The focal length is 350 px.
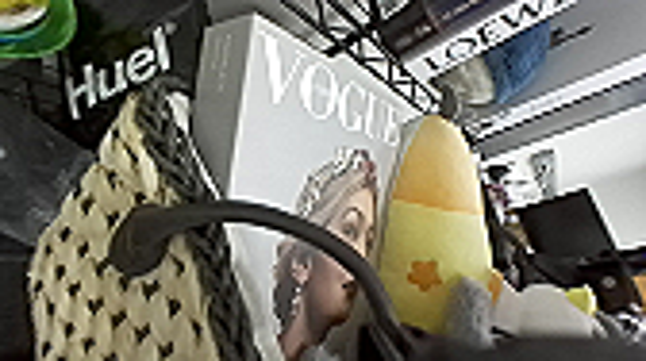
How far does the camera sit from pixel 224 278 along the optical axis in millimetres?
140

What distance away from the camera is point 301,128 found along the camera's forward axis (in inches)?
7.85

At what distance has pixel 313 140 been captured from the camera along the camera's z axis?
20.6 cm

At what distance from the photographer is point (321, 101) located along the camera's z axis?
0.694 ft

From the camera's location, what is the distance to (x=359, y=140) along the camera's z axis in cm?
23.6

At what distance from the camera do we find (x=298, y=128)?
0.20m

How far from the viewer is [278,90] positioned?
189 millimetres
